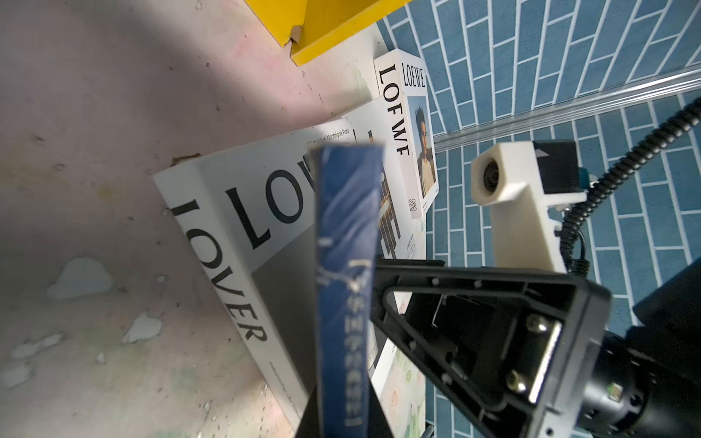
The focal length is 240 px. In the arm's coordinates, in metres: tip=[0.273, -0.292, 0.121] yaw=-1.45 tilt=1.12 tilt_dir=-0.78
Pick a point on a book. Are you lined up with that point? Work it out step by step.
Book: at (400, 69)
Spot straight below the gripper: (188, 343)
Gap right in the picture ≈ 0.273 m
Gap up in the picture ≈ 0.344 m
Picture right, in the arm's axes = (cos(yaw), sin(yaw)) = (cos(-1.45), sin(-1.45)) = (0.121, -0.993)
Picture up, in the arm's axes = (-sin(yaw), cos(yaw)) = (0.993, 0.121)
Move = gap right × picture right + gap up × picture up = 0.273 × (0.121, -0.993) + 0.344 × (0.993, 0.121) = (0.375, -0.229) m
Goal = tip + move = (0.273, -0.292) + (0.375, -0.229) = (0.648, -0.521) m
Distance to move = √(0.375² + (-0.229)²) = 0.439 m
Lined up (within 0.02 m)? 0.439 ≥ 0.02, so no
